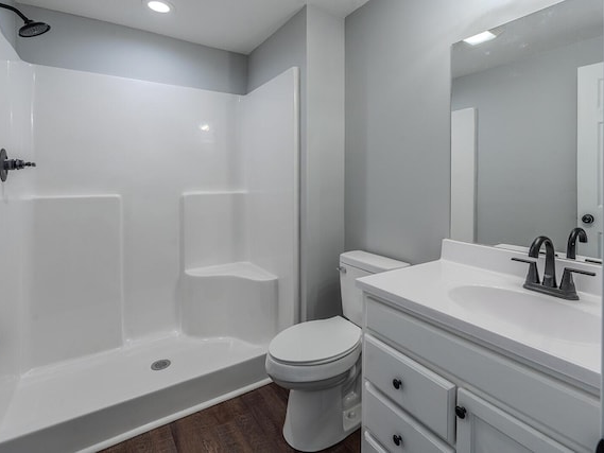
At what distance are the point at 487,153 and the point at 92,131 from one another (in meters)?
2.30

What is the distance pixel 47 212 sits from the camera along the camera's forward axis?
202cm

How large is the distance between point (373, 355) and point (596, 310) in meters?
0.69

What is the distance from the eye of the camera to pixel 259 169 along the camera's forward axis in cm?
240

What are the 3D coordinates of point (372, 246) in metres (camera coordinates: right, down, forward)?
(0.42, 0.12, 1.92)

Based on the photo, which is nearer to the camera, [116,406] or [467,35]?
[467,35]

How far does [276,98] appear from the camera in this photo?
2.15m

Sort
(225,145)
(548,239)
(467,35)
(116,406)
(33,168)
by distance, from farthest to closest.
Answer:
(225,145) → (33,168) → (116,406) → (467,35) → (548,239)

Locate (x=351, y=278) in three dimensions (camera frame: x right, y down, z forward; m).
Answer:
(0.28, 0.29, 1.81)

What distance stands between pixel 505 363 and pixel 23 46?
279cm

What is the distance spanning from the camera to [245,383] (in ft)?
6.66

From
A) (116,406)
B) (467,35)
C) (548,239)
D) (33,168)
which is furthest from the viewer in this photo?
(33,168)

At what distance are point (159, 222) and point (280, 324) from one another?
44.4 inches

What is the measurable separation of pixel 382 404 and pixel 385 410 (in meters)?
0.02

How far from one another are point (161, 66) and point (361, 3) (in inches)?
55.8

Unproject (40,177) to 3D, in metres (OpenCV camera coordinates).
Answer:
(-1.58, -0.30, 2.03)

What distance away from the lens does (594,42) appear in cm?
105

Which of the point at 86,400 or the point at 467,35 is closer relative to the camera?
the point at 467,35

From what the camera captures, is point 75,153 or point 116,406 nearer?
point 116,406

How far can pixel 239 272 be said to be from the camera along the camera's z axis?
2.44m

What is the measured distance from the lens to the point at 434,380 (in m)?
0.94

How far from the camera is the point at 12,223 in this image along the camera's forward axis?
1788mm

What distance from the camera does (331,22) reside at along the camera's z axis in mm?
1994
